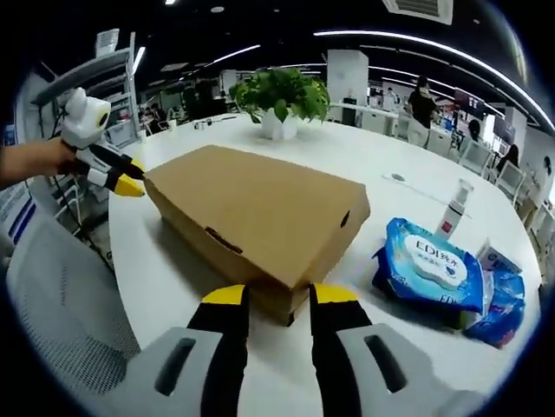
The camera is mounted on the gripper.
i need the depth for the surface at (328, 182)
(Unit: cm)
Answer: Around 17.6 cm.
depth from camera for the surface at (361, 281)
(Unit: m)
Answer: Around 0.190 m.
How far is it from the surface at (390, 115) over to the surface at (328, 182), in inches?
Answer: Around 127.3 in.
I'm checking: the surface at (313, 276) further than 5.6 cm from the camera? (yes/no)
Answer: Yes.
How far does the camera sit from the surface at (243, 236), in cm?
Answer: Around 12.5 cm.
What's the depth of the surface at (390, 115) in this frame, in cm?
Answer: Around 237.8 cm.
